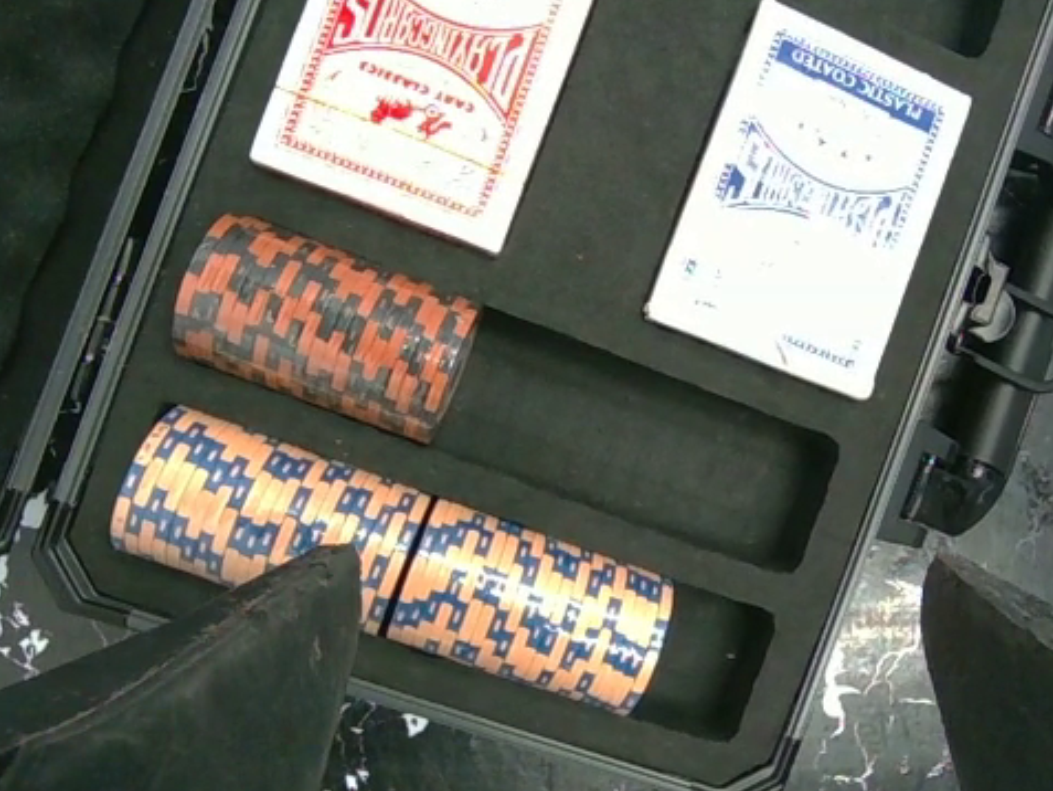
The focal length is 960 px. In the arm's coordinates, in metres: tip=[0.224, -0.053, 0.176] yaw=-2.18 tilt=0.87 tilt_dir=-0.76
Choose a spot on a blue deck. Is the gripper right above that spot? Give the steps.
Blue deck: at (809, 191)
Going straight down, the gripper lands at: (570, 510)
Error right in the picture ≈ 0.063 m
Error up in the picture ≈ 0.086 m
Picture right, in the arm's axes = (cos(yaw), sin(yaw)) = (cos(-2.18), sin(-2.18)) = (-0.572, -0.820)
Picture up, in the arm's axes = (-sin(yaw), cos(yaw)) = (0.820, -0.572)
Move = error right × picture right + error up × picture up = 0.063 × (-0.572, -0.820) + 0.086 × (0.820, -0.572) = (0.034, -0.101) m
New position = tip + move = (0.224, -0.053) + (0.034, -0.101) = (0.258, -0.154) m
Distance to move = √(0.034² + (-0.101)²) = 0.107 m
Lined up (within 0.02 m)? 0.107 ≥ 0.02, so no
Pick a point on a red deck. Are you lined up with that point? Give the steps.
Red deck: at (431, 69)
Going straight down, the gripper lands at: (570, 510)
Error right in the picture ≈ -0.036 m
Error up in the picture ≈ 0.113 m
Picture right, in the arm's axes = (cos(yaw), sin(yaw)) = (cos(-2.18), sin(-2.18)) = (-0.572, -0.820)
Picture up, in the arm's axes = (-sin(yaw), cos(yaw)) = (0.820, -0.572)
Move = error right × picture right + error up × picture up = -0.036 × (-0.572, -0.820) + 0.113 × (0.820, -0.572) = (0.113, -0.035) m
New position = tip + move = (0.224, -0.053) + (0.113, -0.035) = (0.337, -0.088) m
Distance to move = √(0.113² + (-0.035)²) = 0.118 m
Lined up (within 0.02 m)? 0.118 ≥ 0.02, so no
